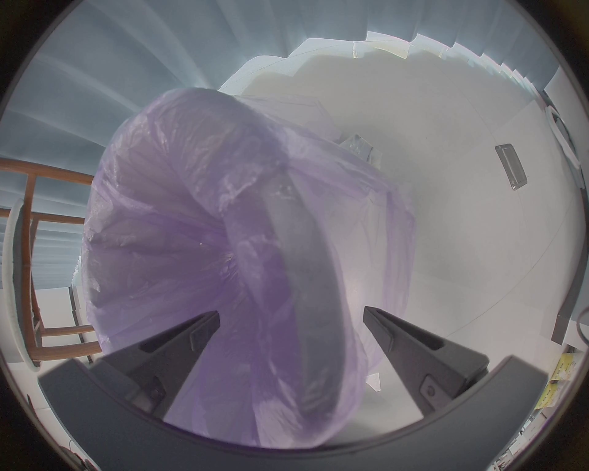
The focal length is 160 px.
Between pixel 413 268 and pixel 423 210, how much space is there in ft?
0.340

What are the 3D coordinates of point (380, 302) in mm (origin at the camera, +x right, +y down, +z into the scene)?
(149, 115, 239)

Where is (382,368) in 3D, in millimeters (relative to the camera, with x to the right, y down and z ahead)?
(172, 258, 225)

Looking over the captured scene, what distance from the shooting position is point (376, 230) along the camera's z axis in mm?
246

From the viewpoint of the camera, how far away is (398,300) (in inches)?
9.10

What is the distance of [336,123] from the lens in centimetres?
27.4

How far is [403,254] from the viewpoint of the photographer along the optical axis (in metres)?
0.233

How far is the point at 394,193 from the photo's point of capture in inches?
9.24

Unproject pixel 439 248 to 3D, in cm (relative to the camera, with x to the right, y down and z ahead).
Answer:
(25.9, 2.2, 21.8)

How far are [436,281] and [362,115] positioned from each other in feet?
1.153

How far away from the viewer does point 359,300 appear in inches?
9.22

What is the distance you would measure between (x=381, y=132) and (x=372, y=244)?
22.1 cm

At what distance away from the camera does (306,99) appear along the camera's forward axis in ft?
0.959

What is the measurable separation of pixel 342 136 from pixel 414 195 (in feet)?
0.566

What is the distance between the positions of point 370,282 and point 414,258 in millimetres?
89

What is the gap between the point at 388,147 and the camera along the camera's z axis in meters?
0.249

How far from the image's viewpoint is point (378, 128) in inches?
10.02

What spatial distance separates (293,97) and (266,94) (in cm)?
8.1
